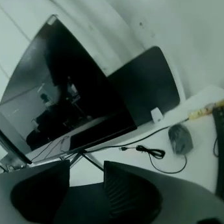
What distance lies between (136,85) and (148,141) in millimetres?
200

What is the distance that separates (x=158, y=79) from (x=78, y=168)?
0.496 m

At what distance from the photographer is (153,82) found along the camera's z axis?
341 mm

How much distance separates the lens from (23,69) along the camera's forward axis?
7.85 inches

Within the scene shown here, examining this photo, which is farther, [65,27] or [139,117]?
[139,117]

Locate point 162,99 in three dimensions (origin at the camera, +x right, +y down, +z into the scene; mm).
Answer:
(191, -46, 372)

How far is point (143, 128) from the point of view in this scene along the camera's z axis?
1.369 feet

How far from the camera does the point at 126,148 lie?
37.8cm

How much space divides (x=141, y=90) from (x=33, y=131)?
17.46 inches

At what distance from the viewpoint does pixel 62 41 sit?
0.586ft

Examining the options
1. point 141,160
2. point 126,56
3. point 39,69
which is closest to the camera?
point 39,69

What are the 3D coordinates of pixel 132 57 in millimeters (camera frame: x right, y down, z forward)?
(97, -232, 404)

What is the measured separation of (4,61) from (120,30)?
711 millimetres

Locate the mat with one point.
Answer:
[80, 213]

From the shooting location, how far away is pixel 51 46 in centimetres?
18.1

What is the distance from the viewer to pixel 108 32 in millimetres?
356

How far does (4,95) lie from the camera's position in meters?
0.233

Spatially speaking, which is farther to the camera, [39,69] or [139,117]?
[139,117]
